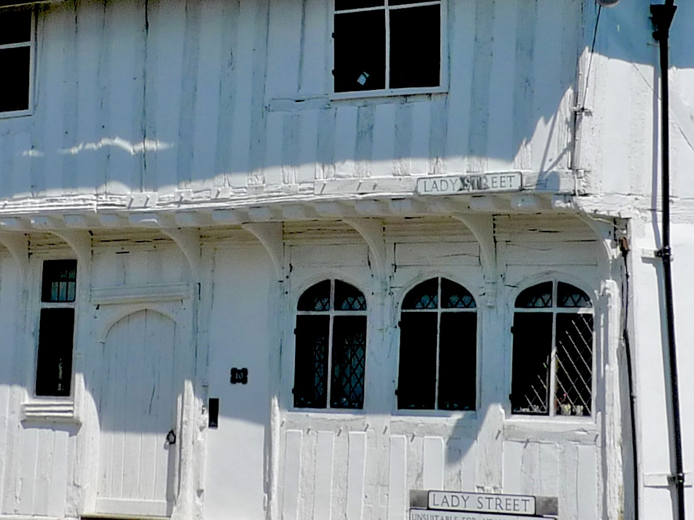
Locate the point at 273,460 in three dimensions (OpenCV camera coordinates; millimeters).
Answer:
(-721, 1977, 16116)

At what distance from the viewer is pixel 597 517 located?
14.4 meters

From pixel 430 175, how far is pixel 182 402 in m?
3.89

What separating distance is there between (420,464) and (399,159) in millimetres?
2866

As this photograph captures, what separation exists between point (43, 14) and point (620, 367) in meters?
7.65

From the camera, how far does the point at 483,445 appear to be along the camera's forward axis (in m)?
15.0

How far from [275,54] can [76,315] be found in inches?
155

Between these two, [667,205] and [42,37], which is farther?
[42,37]

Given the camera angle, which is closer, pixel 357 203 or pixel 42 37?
pixel 357 203

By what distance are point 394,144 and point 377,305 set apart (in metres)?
1.63

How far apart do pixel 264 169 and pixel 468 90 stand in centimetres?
230

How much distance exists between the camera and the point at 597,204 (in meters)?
14.2

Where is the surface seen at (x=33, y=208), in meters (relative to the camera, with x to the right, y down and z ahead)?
(-3.38, -0.56, 17.35)

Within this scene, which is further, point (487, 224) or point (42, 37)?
point (42, 37)

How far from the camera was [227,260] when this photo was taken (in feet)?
54.7

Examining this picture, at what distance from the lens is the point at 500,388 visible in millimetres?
14947

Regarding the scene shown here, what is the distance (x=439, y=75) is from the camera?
49.3 ft

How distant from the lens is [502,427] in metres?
14.9

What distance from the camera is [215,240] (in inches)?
658

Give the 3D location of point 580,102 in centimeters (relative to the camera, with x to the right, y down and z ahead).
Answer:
(209, -141, 1424)

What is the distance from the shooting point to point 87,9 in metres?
17.3
